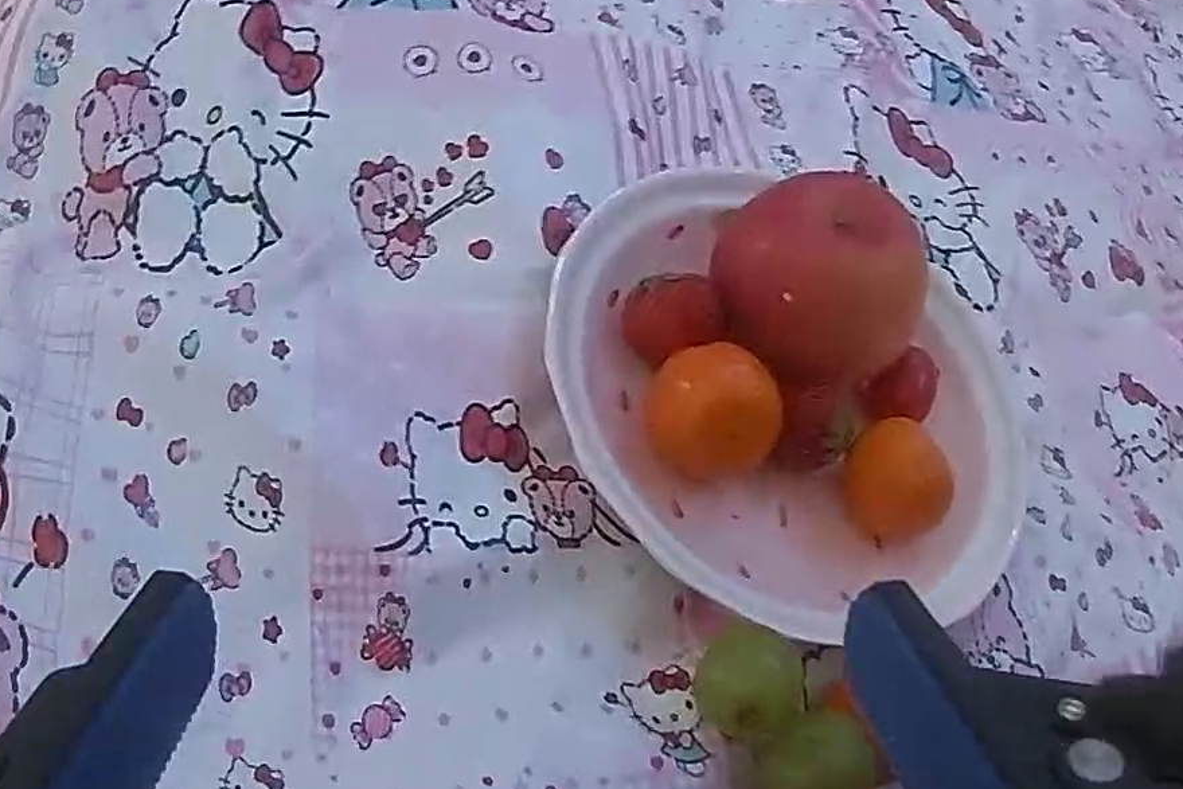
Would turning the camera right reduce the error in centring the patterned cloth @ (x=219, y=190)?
No
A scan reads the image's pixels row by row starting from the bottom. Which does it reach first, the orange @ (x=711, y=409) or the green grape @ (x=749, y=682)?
The green grape
